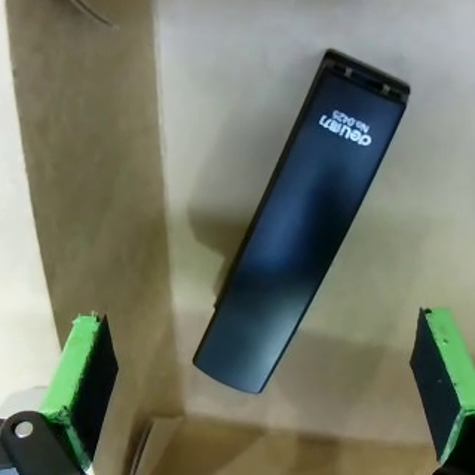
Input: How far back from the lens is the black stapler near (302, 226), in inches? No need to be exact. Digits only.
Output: 7
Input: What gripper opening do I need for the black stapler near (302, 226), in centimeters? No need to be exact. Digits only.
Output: 3
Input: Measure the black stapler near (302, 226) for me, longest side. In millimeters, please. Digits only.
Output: 122
